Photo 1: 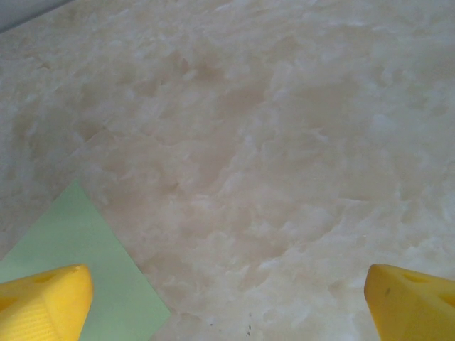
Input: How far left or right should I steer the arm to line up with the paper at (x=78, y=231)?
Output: 162 millimeters left.
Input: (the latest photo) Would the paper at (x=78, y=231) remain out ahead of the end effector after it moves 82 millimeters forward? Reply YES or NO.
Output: YES.
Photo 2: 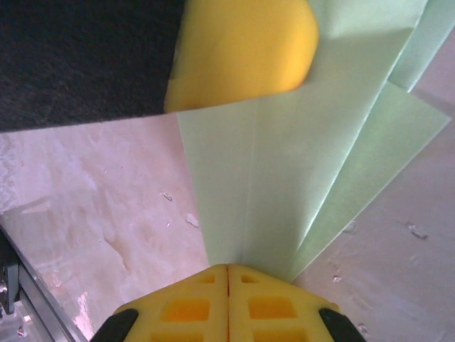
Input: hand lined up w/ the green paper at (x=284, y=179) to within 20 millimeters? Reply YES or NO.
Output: NO.
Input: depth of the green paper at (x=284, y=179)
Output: About 78 millimeters.
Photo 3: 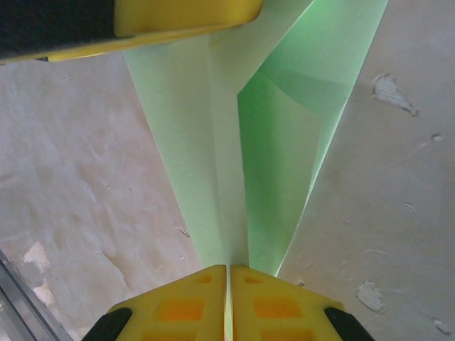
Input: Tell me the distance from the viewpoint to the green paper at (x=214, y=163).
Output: About 101 millimeters.
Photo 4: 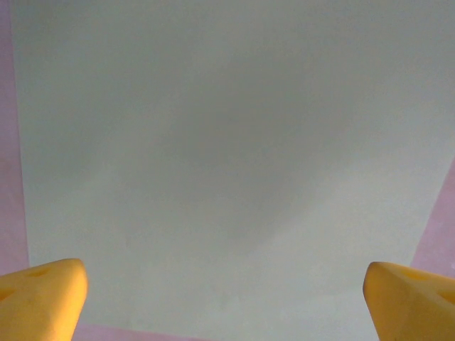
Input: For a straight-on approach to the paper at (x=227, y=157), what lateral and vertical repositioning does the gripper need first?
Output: 1 millimeter right, 23 millimeters up.
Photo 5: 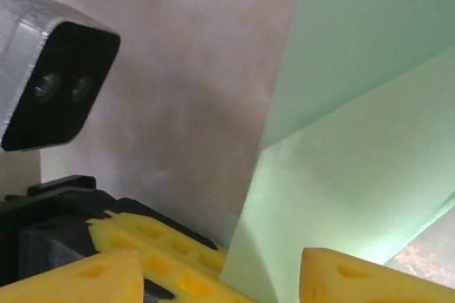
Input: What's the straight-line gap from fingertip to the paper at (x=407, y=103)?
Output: About 63 millimeters.
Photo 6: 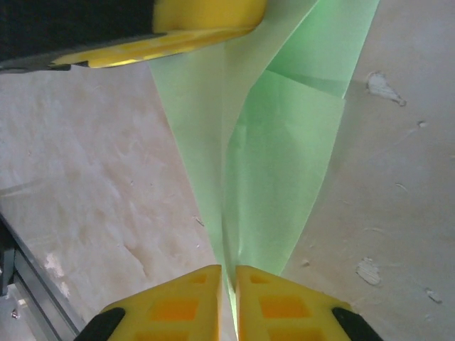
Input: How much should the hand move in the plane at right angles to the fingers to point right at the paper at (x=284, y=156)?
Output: 19 millimeters right, 35 millimeters up.
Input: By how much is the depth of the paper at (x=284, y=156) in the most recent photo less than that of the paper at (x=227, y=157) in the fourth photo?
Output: 29 millimeters.
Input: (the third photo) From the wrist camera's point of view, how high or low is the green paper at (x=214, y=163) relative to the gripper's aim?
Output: 31 millimeters up.
